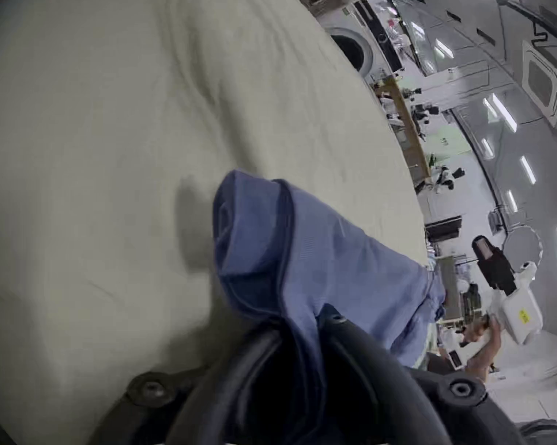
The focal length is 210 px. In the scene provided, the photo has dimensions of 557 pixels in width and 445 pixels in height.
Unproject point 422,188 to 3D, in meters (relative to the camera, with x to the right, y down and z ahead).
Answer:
(3.066, -0.724, 3.686)

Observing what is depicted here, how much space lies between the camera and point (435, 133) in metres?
4.06

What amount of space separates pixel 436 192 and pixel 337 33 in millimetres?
3772

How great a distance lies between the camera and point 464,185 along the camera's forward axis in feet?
12.41

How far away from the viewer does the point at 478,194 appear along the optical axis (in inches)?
147.37

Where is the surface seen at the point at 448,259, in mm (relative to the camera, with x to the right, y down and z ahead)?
(2984, 700, 2820)

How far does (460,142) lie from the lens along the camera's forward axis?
3.54 metres

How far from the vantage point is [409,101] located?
156.24 inches

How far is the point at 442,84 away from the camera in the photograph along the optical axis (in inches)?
157.03

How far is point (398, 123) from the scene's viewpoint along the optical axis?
370.1 cm

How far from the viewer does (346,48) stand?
0.95 m

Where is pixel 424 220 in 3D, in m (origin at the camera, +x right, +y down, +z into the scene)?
(3.589, -0.025, 4.291)

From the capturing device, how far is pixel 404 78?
4.83 meters
